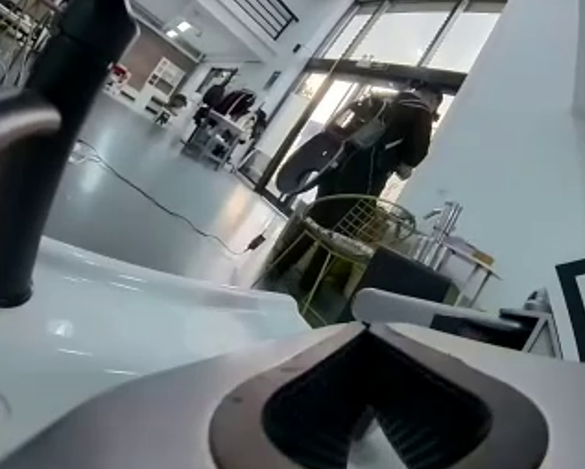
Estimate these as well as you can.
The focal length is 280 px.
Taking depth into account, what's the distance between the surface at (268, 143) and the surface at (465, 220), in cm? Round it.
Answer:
About 364 cm.
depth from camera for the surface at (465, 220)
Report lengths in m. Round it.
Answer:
Estimated at 1.97 m.
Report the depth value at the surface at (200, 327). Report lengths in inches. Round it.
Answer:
The depth is 10 in.
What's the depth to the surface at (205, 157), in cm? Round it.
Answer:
Looks like 425 cm.
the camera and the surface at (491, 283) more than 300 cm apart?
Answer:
no
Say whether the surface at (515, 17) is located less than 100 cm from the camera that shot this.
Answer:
no
